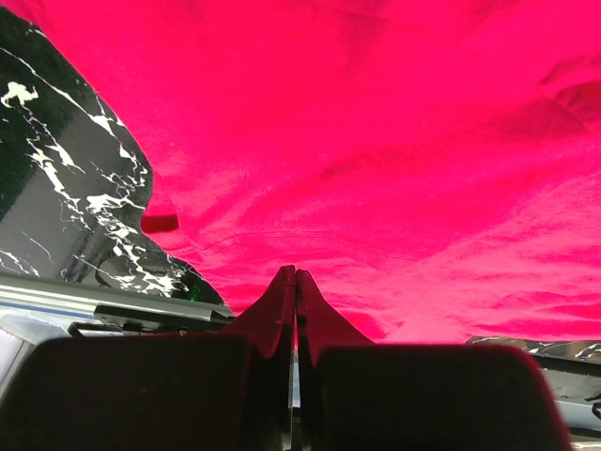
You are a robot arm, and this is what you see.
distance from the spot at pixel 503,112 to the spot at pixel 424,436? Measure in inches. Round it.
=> Approx. 5 inches
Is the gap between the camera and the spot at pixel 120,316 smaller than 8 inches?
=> No
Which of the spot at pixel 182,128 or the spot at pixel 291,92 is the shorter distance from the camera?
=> The spot at pixel 291,92
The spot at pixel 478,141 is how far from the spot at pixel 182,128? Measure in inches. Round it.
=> Approx. 5 inches
